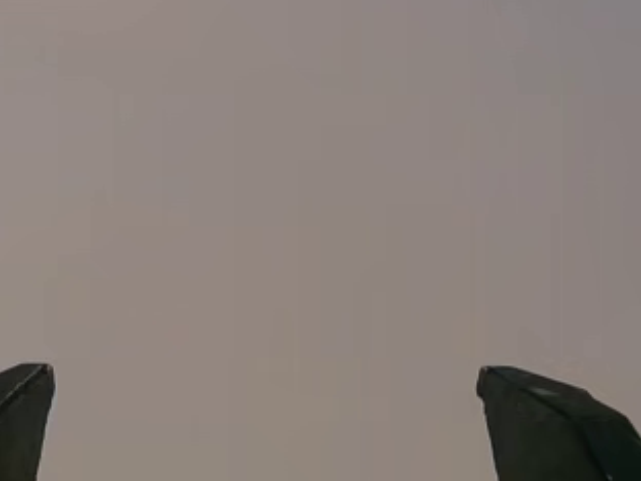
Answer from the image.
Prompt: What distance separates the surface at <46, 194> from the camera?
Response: 26.8 cm

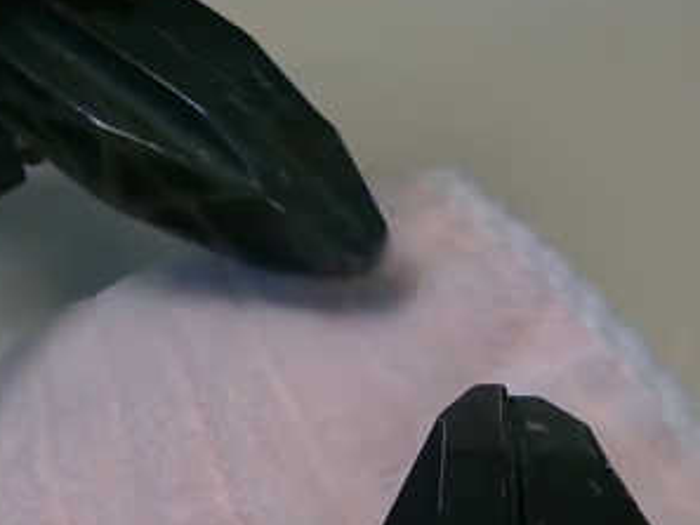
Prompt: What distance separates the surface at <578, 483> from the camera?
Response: 9.3 cm

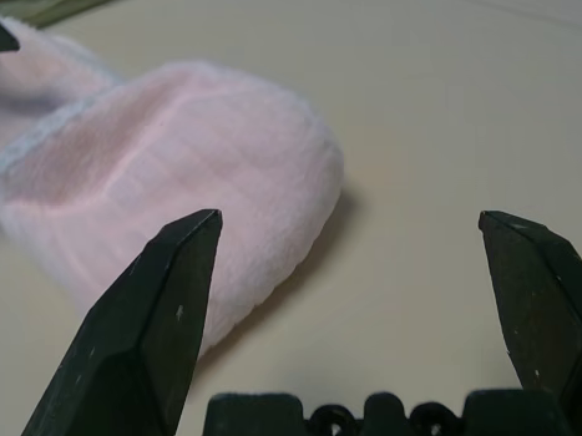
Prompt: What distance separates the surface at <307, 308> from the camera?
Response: 19.7 cm

